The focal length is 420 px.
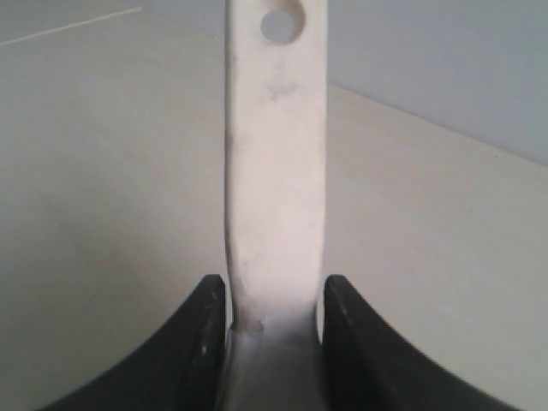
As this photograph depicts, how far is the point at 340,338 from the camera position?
83 mm

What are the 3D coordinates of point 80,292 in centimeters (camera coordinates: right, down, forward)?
(-10.7, 5.7, 23.6)

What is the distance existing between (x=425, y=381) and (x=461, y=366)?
0.162 m

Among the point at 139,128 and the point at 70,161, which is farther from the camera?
the point at 139,128

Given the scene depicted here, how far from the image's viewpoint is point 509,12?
28.6cm

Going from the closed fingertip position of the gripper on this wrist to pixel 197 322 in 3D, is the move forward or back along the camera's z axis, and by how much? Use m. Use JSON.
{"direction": "back", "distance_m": 0.037}

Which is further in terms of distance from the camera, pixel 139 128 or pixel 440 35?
pixel 139 128

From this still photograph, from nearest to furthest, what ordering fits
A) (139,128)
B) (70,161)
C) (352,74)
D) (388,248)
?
(388,248)
(70,161)
(139,128)
(352,74)

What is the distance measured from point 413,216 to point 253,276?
211 millimetres

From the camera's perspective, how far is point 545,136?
1.006 ft

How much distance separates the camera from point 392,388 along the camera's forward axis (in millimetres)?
61

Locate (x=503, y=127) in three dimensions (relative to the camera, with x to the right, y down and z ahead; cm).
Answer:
(17.6, -4.8, 32.5)

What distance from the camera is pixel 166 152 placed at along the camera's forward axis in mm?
337

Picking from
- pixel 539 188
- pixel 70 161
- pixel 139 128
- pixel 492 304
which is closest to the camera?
pixel 492 304

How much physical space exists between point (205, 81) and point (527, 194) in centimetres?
30.3

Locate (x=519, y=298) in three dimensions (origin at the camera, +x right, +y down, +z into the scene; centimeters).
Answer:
(13.3, 5.9, 22.9)

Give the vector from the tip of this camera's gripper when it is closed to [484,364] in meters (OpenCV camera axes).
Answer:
(0.098, 0.049, 0.081)

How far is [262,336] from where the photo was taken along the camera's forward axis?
0.279 ft

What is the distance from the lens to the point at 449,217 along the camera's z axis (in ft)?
0.908

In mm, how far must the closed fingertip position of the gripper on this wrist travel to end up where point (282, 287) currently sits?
32

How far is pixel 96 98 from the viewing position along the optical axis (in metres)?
0.408

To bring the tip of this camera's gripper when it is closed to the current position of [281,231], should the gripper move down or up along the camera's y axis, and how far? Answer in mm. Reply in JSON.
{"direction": "up", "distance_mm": 25}

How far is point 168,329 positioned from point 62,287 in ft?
0.621

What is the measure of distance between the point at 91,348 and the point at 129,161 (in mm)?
157

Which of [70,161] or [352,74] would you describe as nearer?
[70,161]

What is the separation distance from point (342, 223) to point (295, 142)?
0.629ft

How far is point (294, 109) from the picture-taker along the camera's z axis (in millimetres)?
89
